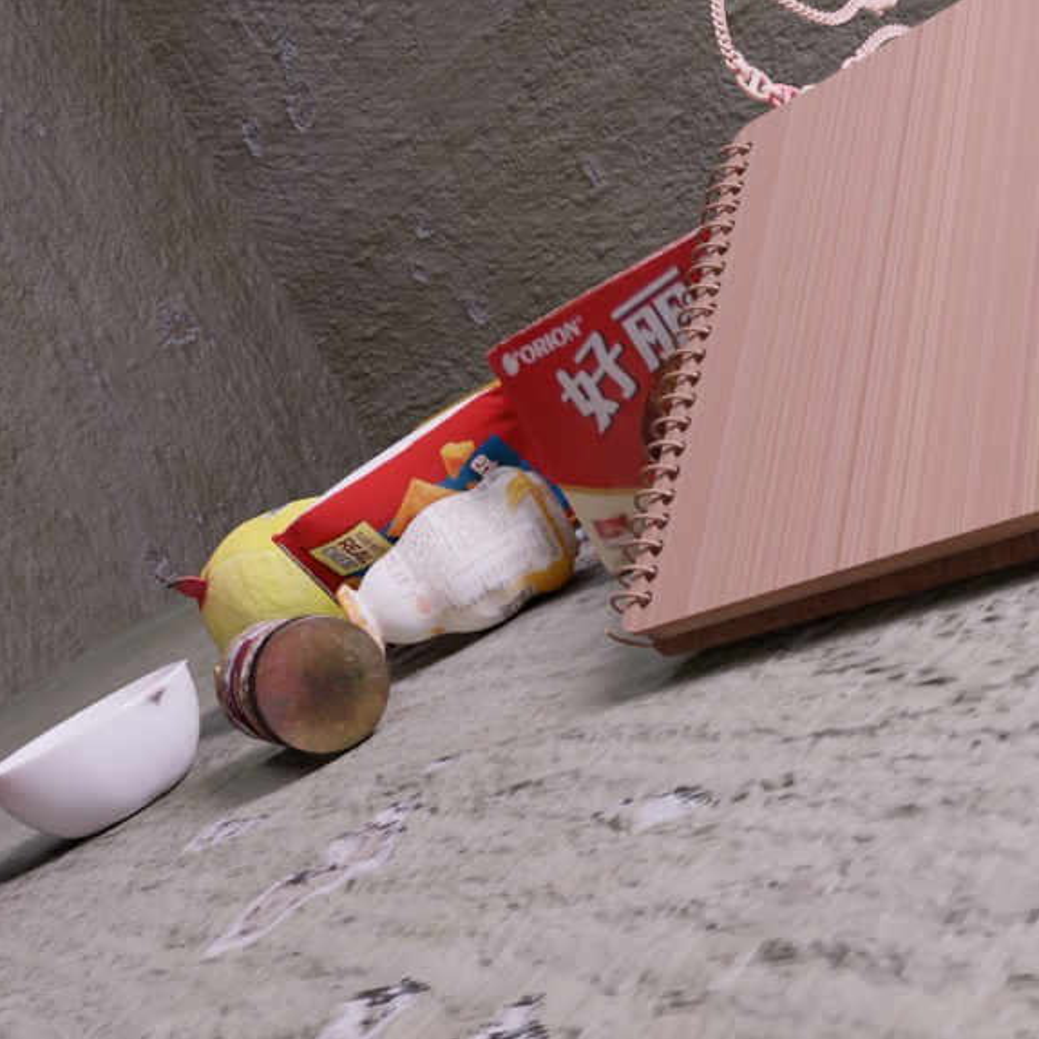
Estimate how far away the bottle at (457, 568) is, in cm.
75.8
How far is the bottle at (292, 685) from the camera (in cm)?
70.8
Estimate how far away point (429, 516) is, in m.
0.792
